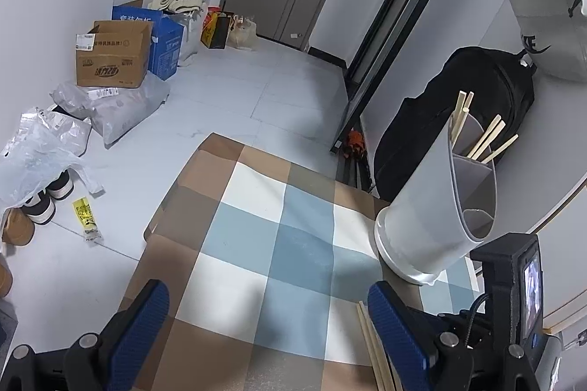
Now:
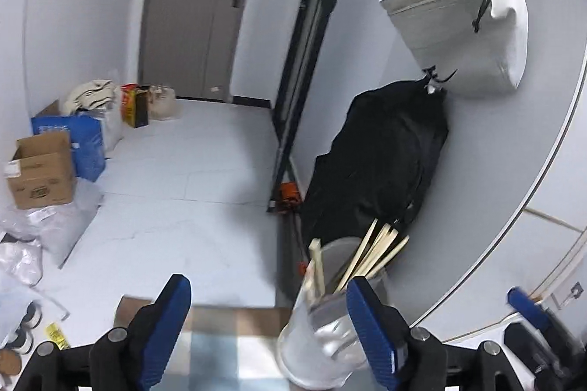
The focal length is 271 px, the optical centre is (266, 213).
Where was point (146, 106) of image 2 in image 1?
[227, 30]
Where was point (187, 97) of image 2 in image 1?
[265, 36]
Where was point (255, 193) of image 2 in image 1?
[321, 132]
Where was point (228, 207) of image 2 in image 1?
[293, 136]
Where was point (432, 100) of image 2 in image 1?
[524, 70]
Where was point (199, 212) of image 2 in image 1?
[265, 132]
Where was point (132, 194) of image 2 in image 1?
[198, 100]
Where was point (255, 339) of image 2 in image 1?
[352, 212]
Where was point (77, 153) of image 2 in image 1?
[154, 47]
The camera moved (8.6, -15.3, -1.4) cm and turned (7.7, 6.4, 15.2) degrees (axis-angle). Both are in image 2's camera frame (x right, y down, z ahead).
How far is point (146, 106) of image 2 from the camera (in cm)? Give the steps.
Match in image 1: (227, 30)
Lens distortion: too large to triangulate
Depth ≈ 157.0 cm
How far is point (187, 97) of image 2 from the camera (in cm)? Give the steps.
Match in image 1: (265, 36)
Lens distortion: too large to triangulate
Depth ≈ 220.5 cm
